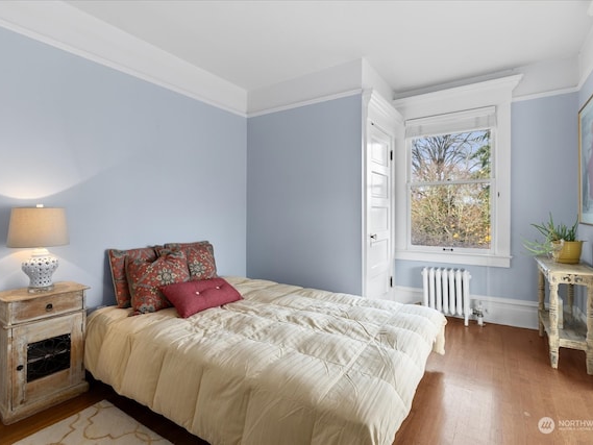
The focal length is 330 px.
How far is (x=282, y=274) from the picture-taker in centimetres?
374

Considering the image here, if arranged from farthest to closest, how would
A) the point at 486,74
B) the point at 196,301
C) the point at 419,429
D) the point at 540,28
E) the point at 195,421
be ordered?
the point at 486,74, the point at 540,28, the point at 196,301, the point at 419,429, the point at 195,421

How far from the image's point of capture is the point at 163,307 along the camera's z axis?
2396 mm

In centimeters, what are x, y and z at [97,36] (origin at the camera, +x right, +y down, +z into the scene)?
(-157, -146, 252)

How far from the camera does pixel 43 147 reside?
2.24 m

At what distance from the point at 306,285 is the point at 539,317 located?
2286 millimetres

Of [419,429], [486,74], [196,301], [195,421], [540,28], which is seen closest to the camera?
[195,421]

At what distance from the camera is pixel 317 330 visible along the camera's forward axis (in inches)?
79.6

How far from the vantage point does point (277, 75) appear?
140 inches

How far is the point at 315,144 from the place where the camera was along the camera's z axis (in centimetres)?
350

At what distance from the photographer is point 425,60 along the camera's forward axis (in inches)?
131

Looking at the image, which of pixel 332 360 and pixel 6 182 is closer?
pixel 332 360

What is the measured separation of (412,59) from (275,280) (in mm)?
2741

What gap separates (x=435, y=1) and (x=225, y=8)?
1.54 m

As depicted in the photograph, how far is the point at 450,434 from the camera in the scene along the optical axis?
1.83 m

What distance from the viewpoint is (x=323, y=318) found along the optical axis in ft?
7.20

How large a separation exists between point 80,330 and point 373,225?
2749 mm

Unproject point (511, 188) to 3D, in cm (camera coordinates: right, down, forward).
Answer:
(228, -37, 354)

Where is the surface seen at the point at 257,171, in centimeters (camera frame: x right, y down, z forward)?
(-47, -62, 392)

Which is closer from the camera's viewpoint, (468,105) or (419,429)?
(419,429)

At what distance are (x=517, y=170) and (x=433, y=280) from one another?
1.47 metres

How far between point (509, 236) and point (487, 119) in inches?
50.9

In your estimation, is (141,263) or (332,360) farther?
(141,263)
